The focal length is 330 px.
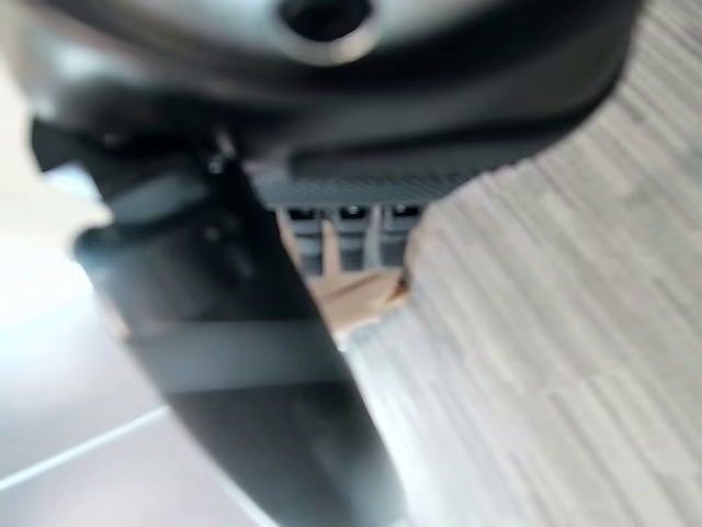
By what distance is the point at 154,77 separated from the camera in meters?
0.053

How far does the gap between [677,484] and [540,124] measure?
101.4cm

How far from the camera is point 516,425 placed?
1.098 meters

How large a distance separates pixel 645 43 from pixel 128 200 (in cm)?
75.0

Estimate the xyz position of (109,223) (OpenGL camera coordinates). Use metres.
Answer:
(-0.057, 0.012, -0.078)

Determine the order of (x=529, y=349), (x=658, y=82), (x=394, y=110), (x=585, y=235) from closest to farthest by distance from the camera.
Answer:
(x=394, y=110) → (x=658, y=82) → (x=585, y=235) → (x=529, y=349)

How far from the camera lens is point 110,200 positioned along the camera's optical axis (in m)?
0.067

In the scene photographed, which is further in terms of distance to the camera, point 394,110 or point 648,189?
point 648,189

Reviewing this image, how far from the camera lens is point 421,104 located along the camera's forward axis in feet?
0.199

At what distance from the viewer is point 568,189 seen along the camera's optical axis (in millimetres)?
686

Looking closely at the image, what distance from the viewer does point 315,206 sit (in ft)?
0.400

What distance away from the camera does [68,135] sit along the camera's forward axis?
6.2 centimetres

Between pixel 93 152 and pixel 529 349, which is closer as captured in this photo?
pixel 93 152

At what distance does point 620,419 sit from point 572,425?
0.151m

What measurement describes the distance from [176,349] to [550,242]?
0.858 metres

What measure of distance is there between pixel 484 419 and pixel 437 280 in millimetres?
561

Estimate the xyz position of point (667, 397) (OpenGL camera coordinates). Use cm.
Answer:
(63.0, -24.4, -64.8)

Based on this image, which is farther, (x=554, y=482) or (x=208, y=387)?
(x=554, y=482)

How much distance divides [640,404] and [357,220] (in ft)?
2.903

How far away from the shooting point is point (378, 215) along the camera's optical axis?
0.526 feet

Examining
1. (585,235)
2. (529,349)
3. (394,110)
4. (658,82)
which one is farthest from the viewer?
(529,349)

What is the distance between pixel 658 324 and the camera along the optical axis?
623 mm

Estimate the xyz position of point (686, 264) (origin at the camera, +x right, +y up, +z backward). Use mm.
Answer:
(570, 19, -555)
